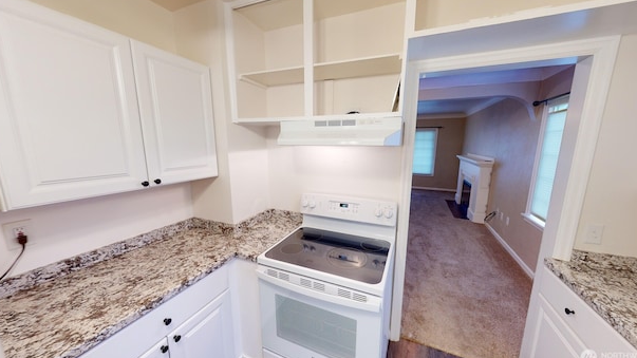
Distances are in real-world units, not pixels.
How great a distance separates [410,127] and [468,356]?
69.7 inches

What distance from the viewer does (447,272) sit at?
2.75 m

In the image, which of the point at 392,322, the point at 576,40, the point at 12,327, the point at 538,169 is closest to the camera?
the point at 12,327

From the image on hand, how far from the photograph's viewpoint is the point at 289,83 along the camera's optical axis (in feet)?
6.04

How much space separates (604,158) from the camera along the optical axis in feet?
3.86

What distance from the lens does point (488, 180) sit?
421 cm

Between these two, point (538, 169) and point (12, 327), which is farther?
point (538, 169)

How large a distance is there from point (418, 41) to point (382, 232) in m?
1.19

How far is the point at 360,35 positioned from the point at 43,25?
60.7 inches

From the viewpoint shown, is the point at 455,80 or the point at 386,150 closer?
the point at 386,150

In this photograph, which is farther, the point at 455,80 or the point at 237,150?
the point at 455,80

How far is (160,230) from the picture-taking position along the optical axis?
1.63 metres

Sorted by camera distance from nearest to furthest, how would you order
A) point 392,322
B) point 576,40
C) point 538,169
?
point 576,40
point 392,322
point 538,169

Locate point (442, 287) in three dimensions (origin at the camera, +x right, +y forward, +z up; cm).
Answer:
(135, 248, -119)

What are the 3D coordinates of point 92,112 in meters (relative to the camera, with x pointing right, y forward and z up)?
(-1.03, 1.08, 0.30)

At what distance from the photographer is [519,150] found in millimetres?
3224

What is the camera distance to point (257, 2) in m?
1.47

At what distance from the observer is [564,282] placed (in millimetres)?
1191

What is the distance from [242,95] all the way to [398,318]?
2.08 meters

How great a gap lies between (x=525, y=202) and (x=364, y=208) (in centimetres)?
267

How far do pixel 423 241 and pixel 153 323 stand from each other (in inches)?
139

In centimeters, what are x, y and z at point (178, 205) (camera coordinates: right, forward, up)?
(-104, 175, -20)

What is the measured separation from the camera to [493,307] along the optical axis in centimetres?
216
